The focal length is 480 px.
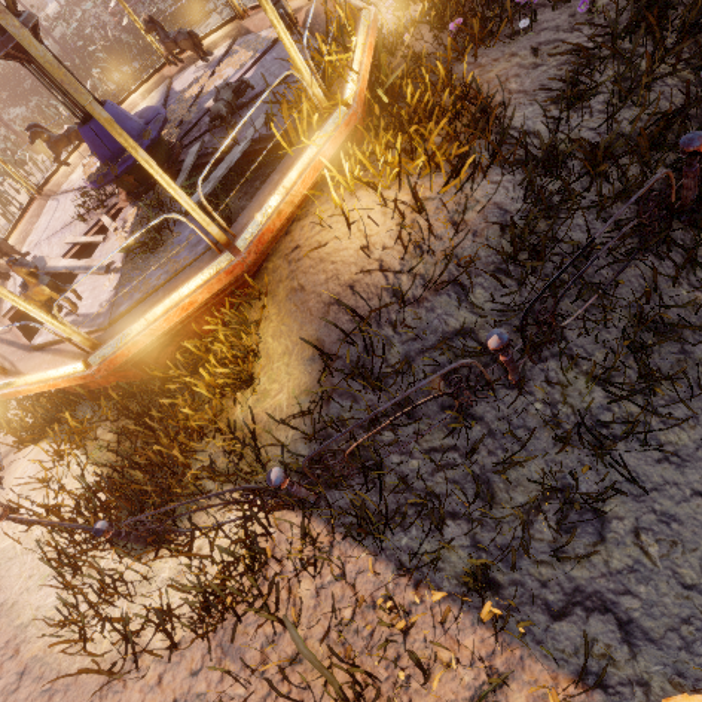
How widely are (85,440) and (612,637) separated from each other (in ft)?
20.4

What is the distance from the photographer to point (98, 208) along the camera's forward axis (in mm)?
7764

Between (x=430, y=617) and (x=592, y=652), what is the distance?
41.0 inches

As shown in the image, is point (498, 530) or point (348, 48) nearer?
point (498, 530)

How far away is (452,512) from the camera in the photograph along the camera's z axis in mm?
3613

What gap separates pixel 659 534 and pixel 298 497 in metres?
2.72

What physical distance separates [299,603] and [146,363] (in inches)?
141

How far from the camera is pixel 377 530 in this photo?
12.4ft

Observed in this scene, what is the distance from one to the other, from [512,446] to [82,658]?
4217 millimetres

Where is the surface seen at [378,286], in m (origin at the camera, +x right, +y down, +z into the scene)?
(0.26, -0.59, 4.45)

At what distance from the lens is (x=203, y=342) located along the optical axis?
573cm

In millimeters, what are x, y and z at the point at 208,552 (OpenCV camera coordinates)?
(-1367, 1949, 4487)

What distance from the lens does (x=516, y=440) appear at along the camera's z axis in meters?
3.73

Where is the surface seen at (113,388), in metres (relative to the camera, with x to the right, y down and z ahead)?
(-3.30, 0.54, 6.64)

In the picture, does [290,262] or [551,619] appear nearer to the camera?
[551,619]

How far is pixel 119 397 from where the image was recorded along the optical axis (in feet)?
21.0

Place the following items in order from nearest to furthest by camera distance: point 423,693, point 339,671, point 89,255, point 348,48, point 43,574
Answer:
point 423,693, point 339,671, point 43,574, point 348,48, point 89,255

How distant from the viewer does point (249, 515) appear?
14.3ft

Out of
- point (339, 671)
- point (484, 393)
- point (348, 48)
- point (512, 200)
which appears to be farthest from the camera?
point (348, 48)

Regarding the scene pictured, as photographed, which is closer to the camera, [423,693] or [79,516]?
[423,693]

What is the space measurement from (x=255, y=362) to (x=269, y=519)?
1.78 m

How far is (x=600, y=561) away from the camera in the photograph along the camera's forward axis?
318cm

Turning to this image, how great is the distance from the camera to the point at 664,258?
396 centimetres
